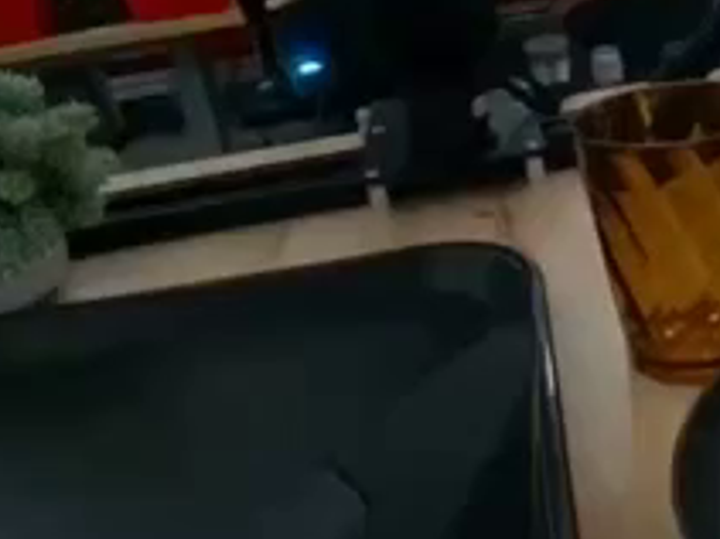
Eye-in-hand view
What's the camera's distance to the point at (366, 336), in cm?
55.6
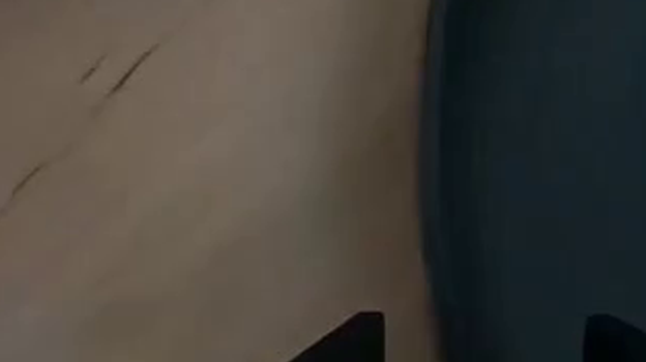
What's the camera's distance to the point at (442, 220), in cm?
12.0
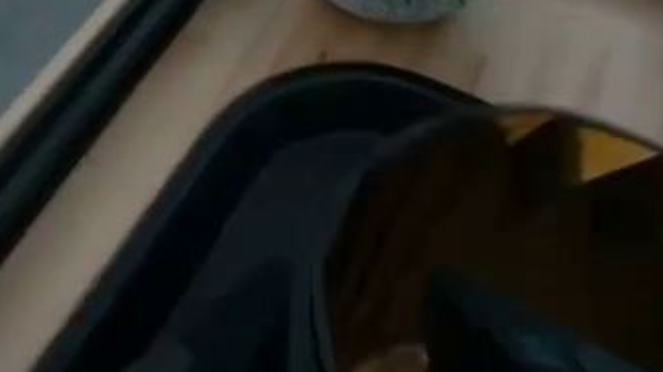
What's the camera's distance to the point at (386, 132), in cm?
25.4
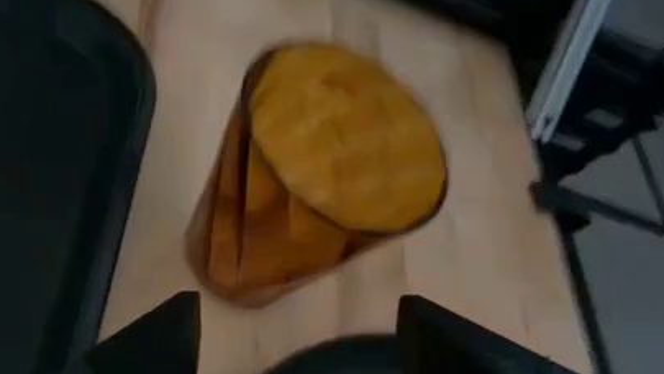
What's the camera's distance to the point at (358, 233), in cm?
18.4
